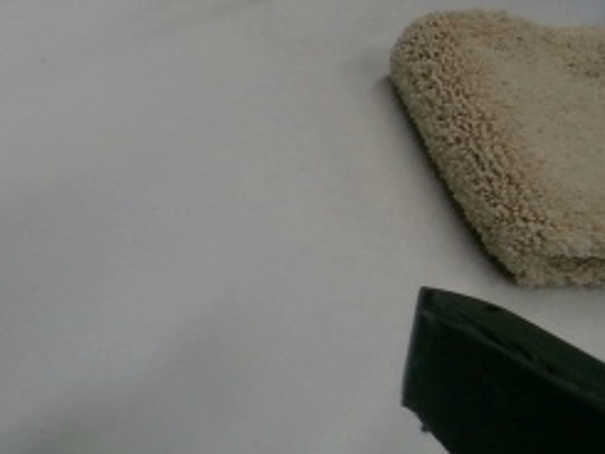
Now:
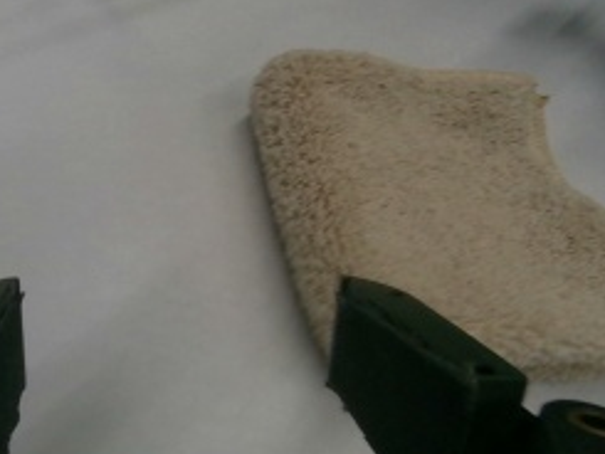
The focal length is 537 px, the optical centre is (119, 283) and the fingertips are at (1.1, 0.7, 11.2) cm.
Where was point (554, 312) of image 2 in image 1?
out of view
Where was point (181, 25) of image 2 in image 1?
[312, 6]
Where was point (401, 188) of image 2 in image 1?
[551, 118]
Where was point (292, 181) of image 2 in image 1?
[451, 115]
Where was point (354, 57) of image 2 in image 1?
[494, 15]
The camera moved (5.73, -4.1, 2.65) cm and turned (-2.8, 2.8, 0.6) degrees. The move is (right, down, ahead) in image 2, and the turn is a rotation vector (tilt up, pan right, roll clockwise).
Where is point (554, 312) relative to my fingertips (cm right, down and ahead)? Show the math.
Same point in image 1: out of view, so can't triangulate
Estimated depth: about 15.9 cm
Right of the camera: about 13.1 cm
Down from the camera: about 0.9 cm
Offset = (right, down, depth) - fingertips = (13.1, 0.9, 15.9) - (1.1, 0.7, 11.2) = (12.0, 0.2, 4.7) cm
Between the fingers? no
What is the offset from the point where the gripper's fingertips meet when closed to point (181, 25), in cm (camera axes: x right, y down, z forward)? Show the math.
Same point in image 1: (312, 6)
Lens distortion: small
Corrected for the turn = (312, 6) rotated by (2.8, -2.8, -0.6) degrees = (285, -25)
Parallax in x = 285 - 181 = 104 px
Pixels from centre = 285 - 119 = 166 px
Depth = (focal length * move right - pixels from centre * move ahead) / parallax = (537 * 5.73 - 166 * 2.65) / 104 = (3077.01 - 439.9) / 104 = 2637.11 / 104 = 25.4 cm
Right of the camera = (x - centre x) * depth / focal length = (181 - 119) * 25.4 / 537 = 2.9 cm
Down from the camera = (y - centre y) * depth / focal length = (25 - 283) * 25.4 / 537 = -12.2 cm
Offset = (right, down, depth) - fingertips = (2.9, -12.2, 25.4) - (1.1, 0.7, 11.2) = (1.8, -12.9, 14.2) cm
Between the fingers? no
